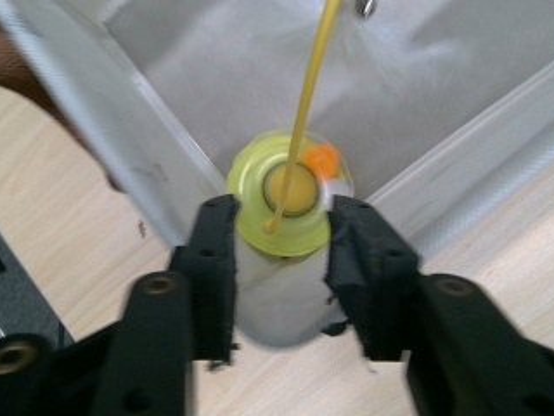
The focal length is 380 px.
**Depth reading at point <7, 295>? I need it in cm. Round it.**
100 cm

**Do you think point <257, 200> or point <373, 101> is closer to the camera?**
point <257, 200>

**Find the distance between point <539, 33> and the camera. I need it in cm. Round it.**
30 cm

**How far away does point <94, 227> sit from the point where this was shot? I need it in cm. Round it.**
33 cm

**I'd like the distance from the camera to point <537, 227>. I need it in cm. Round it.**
30 cm

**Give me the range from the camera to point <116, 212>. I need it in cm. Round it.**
33 cm

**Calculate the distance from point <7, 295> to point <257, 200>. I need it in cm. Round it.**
108 cm

